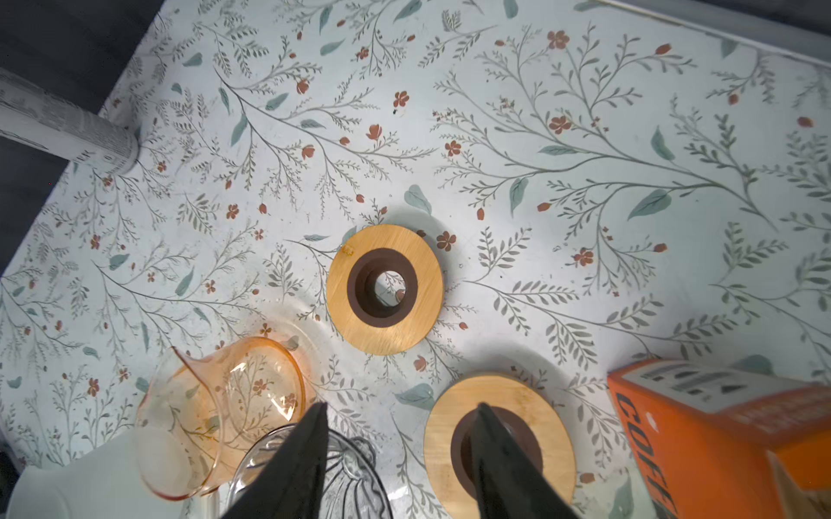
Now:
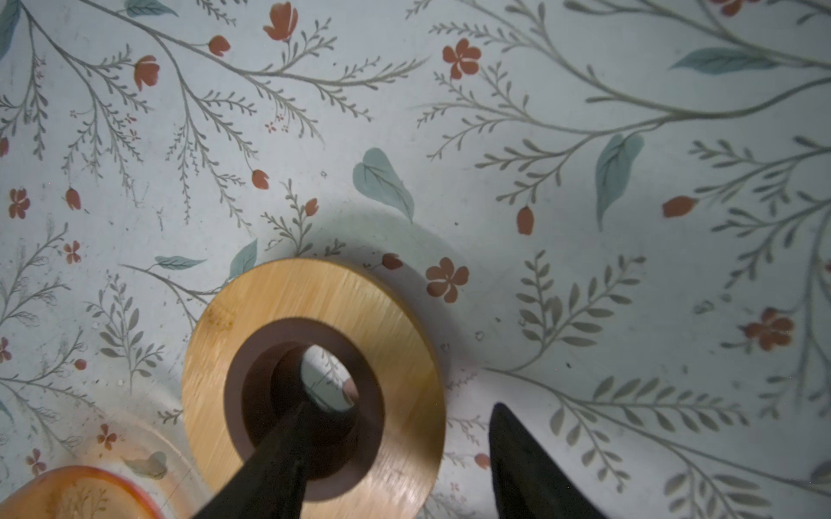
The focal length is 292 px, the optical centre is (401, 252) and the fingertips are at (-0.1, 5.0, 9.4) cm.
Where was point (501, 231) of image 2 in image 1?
[470, 219]
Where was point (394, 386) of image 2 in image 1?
[422, 272]
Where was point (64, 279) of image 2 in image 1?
[252, 248]
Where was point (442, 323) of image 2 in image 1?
[444, 260]
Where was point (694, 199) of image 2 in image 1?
[549, 203]
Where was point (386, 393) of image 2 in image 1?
[418, 275]
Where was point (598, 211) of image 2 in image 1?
[511, 209]
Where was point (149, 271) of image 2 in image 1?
[299, 242]
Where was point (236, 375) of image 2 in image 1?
[353, 275]
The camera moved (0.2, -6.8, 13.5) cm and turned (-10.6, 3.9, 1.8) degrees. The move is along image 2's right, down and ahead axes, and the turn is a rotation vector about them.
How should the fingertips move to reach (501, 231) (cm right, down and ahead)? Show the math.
In image 1: (470, 219)
Lens distortion: small
Corrected for the turn = (470, 219) rotated by (10.6, -3.9, -1.8) degrees = (450, 161)
Shift in y = 161 - 231 = -70 px
Pixels from centre = 161 - 252 = -91 px
Depth = (focal length * move down - pixels from centre * move ahead) / shift = (292 * (-6.8) - (-91) * 13.5) / (-70) = (-1985.6 - (-1228.5)) / (-70) = -757.1 / (-70) = 10.8 cm
Right of the camera = (x - centre x) * depth / focal length = (501 - 401) * 10.8 / 292 = 3.7 cm
Down from the camera = (y - centre y) * depth / focal length = (231 - 252) * 10.8 / 292 = -0.8 cm
Offset = (right, down, depth) - fingertips = (3.7, -0.8, 10.8) - (-0.1, 5.0, 9.4) = (3.8, -5.8, 1.4) cm
Between the fingers? no
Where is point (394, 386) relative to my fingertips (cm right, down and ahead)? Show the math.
In image 1: (422, 272)
Lens distortion: small
Corrected for the turn = (422, 272) rotated by (10.6, -3.9, -1.8) degrees = (402, 217)
Shift in y = 217 - 386 = -169 px
Pixels from centre = 217 - 252 = -35 px
Depth = (focal length * move down - pixels from centre * move ahead) / shift = (292 * (-6.8) - (-35) * 13.5) / (-169) = (-1985.6 - (-472.5)) / (-169) = -1513.1 / (-169) = 9.0 cm
Right of the camera: about -0.2 cm
Down from the camera: about 3.9 cm
Offset = (right, down, depth) - fingertips = (-0.2, 3.9, 9.0) - (-0.1, 5.0, 9.4) = (-0.1, -1.1, -0.4) cm
Between the fingers? maybe
